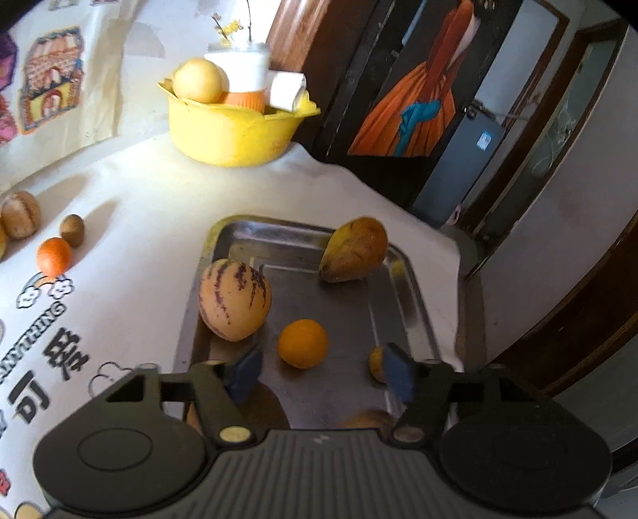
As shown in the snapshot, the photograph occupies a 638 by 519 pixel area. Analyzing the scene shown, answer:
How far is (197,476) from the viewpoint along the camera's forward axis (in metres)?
0.04

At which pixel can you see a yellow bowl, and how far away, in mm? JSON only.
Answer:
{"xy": [235, 128], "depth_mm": 284}

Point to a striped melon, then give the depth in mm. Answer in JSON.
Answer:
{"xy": [234, 300], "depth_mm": 179}

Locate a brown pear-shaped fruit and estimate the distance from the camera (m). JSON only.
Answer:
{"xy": [355, 250], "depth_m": 0.254}

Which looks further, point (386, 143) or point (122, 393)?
point (386, 143)

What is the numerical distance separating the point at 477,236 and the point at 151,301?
2.39 metres

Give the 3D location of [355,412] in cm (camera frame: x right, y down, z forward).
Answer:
(2.4, 9.7, 19.7)

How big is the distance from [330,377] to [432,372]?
13.0 centimetres

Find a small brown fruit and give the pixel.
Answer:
(376, 363)

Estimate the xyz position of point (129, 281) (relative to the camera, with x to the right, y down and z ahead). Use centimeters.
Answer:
(-15.5, 0.3, 20.2)

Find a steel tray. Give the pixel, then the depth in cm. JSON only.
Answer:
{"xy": [303, 240], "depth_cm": 29.8}

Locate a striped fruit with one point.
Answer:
[20, 214]

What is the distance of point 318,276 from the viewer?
0.28 meters

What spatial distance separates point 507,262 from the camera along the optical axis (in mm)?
1241

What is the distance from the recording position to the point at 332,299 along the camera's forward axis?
264 mm

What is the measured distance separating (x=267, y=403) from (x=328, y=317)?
11.4 centimetres

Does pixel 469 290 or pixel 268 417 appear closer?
pixel 268 417

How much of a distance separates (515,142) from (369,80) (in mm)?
1776

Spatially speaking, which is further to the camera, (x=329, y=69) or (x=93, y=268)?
(x=329, y=69)

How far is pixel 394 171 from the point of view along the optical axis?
1.04m

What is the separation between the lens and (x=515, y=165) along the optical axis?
1721mm

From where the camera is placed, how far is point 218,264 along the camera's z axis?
188mm

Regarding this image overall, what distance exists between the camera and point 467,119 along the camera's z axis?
1.33 metres
